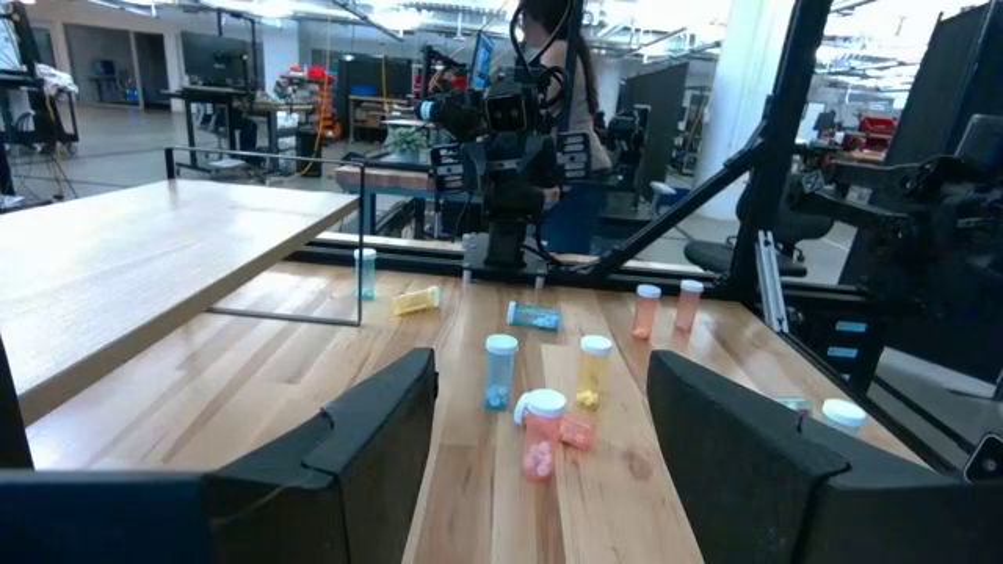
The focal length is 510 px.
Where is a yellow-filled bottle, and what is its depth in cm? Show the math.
Pixel: (419, 300)
Endpoints: (392, 308), (440, 295)
Span in pixels = sqrt((440 - 392)**2 + (308 - 295)**2) = 50 px
Actual span ~ 6.1 cm
Distance = focal length * actual span / span in pixels = 510 * 6.1 / 50 = 62.2 cm
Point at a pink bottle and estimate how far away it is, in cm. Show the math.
Pixel: (691, 289)
Endpoints: (684, 331), (693, 280)
Span in pixels = sqrt((693 - 684)**2 + (331 - 280)**2) = 52 px
Actual span ~ 6.5 cm
Distance = focal length * actual span / span in pixels = 510 * 6.5 / 52 = 63.8 cm
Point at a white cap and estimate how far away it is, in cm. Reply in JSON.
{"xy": [597, 345], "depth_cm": 43.5}
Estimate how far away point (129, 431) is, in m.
0.363
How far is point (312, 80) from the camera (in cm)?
406.0
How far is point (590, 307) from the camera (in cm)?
68.8
